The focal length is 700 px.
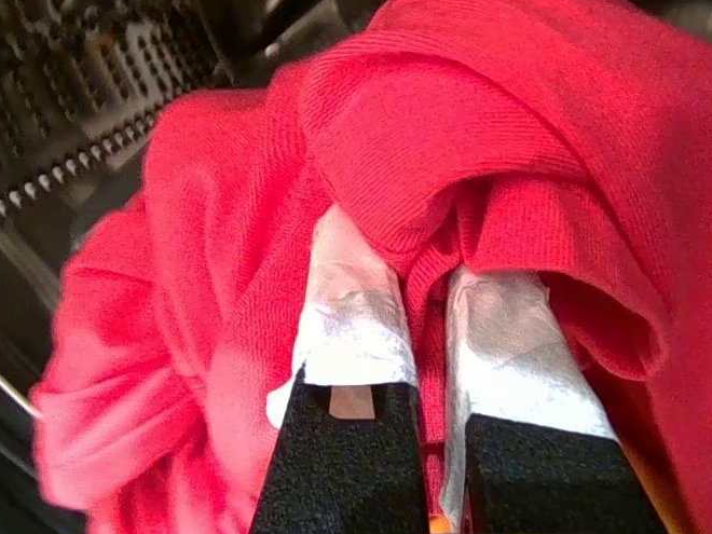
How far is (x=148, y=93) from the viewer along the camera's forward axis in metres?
0.49

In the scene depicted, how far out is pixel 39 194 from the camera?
402 mm

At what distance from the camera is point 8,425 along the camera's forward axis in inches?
11.62

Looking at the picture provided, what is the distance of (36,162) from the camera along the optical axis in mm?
405

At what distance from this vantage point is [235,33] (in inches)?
22.99
